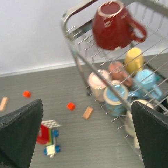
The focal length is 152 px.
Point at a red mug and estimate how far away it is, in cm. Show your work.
Position in the image: (114, 24)
Opposite edges: (92, 31), (133, 19)
Span in pixels = sqrt((133 - 92)^2 + (31 - 19)^2) = 43 px
Real span: about 10.1 cm
Depth = focal length * real span / span in pixels = 152 * 10.1 / 43 = 35.7 cm
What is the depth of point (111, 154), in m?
0.574
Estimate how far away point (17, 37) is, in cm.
69.9
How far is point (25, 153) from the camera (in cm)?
11.0
